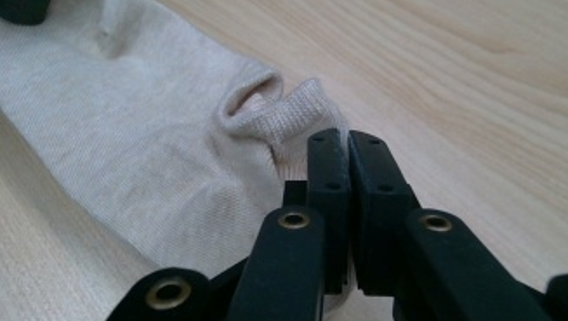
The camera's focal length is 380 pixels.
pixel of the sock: (120, 115)
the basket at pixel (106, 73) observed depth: No basket visible
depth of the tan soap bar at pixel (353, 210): No tan soap bar visible
